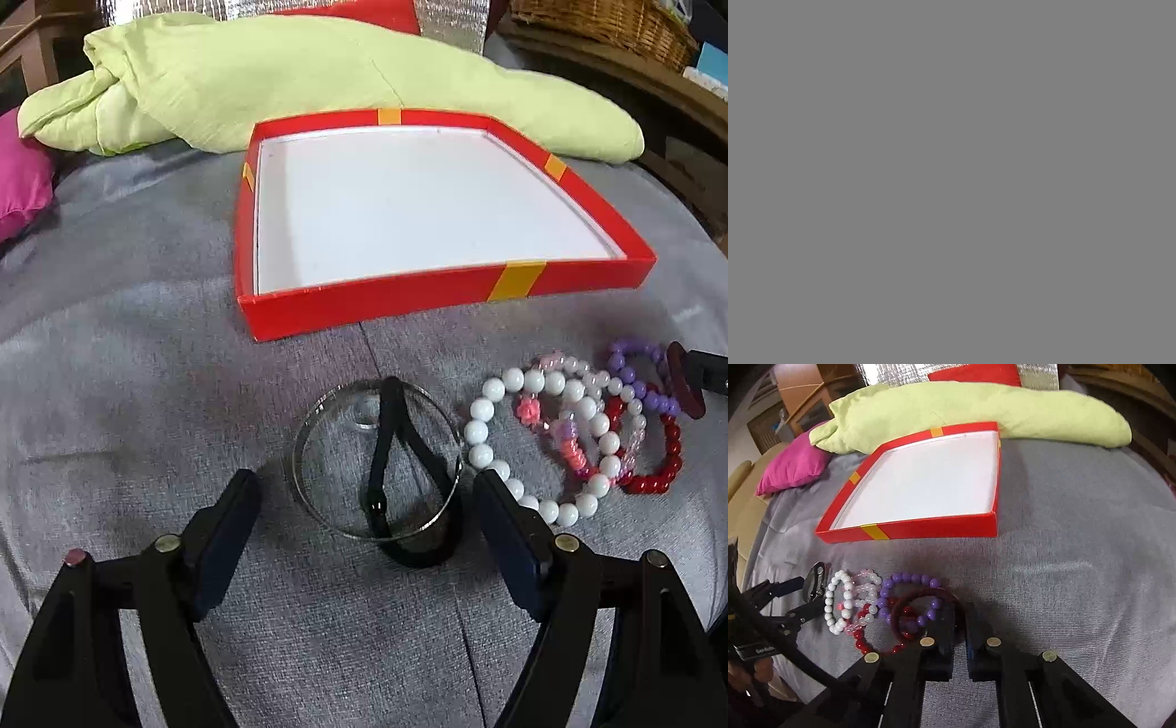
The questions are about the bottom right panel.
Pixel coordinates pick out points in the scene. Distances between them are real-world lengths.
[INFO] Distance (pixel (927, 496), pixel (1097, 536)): 196 millimetres
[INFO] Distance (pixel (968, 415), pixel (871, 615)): 367 millimetres
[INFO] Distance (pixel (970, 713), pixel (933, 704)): 28 millimetres
